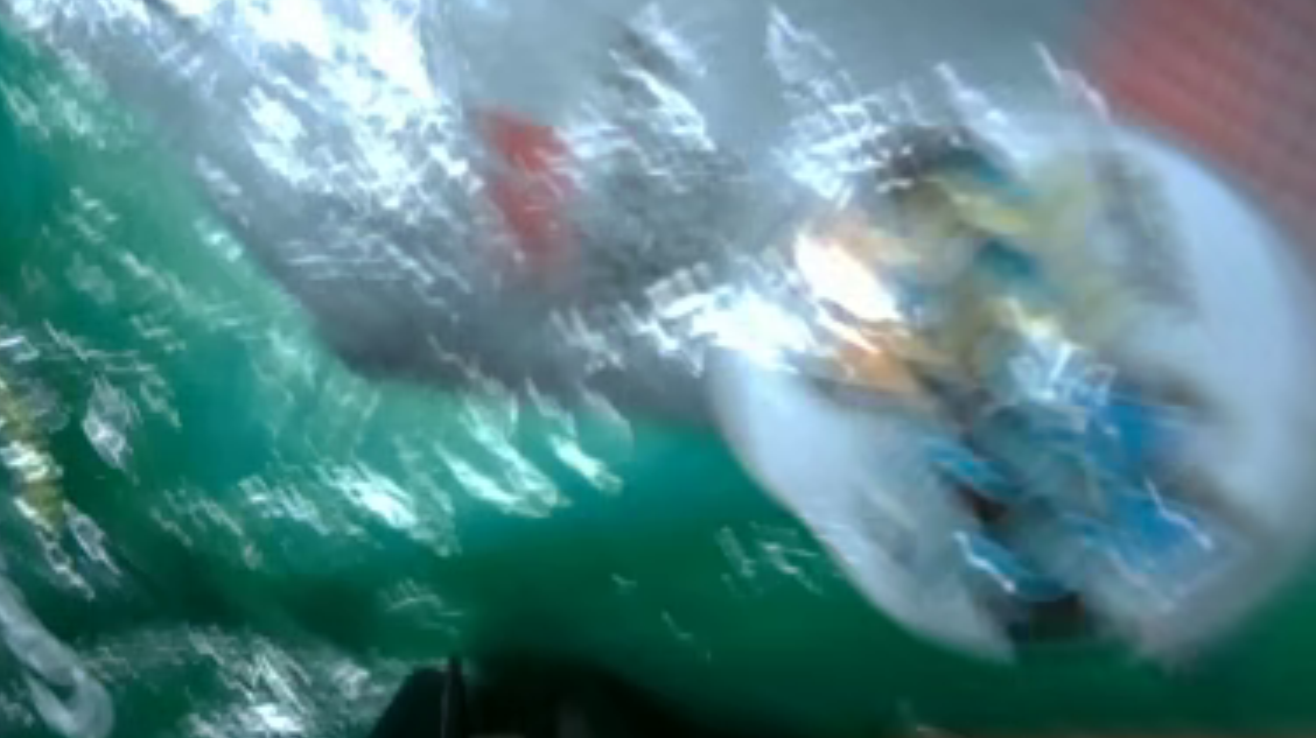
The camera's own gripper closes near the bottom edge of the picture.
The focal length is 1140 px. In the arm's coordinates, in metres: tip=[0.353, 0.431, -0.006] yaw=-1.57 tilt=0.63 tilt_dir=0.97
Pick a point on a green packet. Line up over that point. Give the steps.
Green packet: pixel (54, 536)
Going straight down, the gripper lands at: (517, 716)
Gap right in the image ≈ -0.055 m
Gap up in the image ≈ 0.008 m
Image right, in the arm's axes = (cos(yaw), sin(yaw)) = (cos(-1.57), sin(-1.57)) = (0.001, -1.000)
Image up, in the arm's axes = (-sin(yaw), cos(yaw)) = (1.000, 0.001)
Move = gap right × image right + gap up × image up = -0.055 × (0.001, -1.000) + 0.008 × (1.000, 0.001) = (0.008, 0.055) m
New position = tip + move = (0.353, 0.431) + (0.008, 0.055) = (0.361, 0.486) m
Length of the move = √(0.008² + 0.055²) = 0.056 m
Lined up before the move (within 0.02 m)? 0.056 ≥ 0.02, so no
